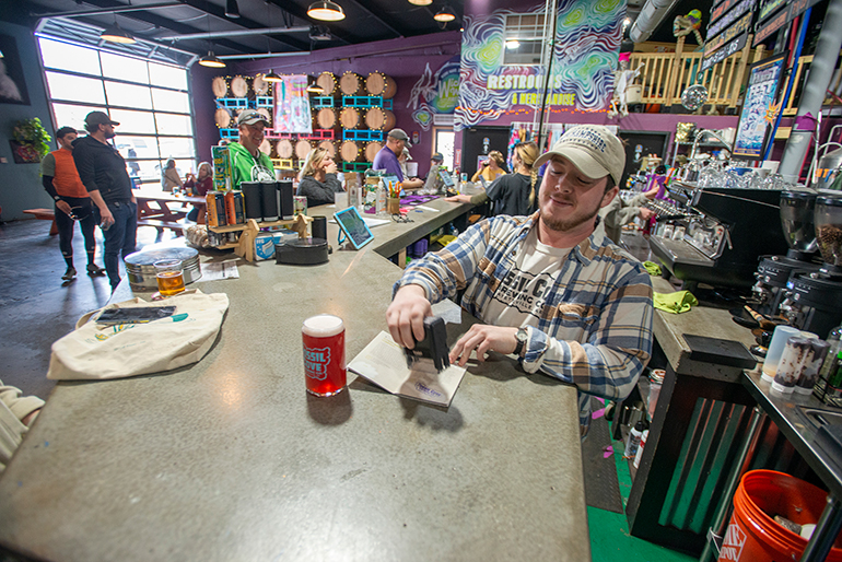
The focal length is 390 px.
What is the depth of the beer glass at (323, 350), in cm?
98.4
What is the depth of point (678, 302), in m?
2.045
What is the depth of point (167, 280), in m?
1.610
